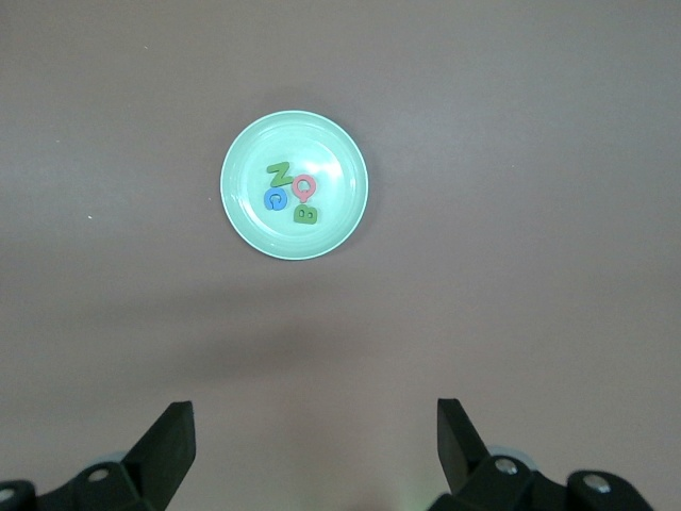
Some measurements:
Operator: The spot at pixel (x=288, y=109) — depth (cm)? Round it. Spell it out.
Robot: Fifty-six centimetres
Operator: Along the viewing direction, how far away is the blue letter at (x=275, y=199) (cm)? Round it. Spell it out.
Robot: Fifty-seven centimetres
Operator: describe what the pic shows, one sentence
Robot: A mint green plate holding four colourful letter shapes sits on a plain greyish surface, with two black gripper fingers at the bottom of the frame.
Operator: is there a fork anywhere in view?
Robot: No, there's no fork in view.
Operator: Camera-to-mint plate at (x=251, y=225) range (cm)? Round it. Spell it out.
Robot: Fifty-seven centimetres
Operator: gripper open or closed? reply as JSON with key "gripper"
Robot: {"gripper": "open"}
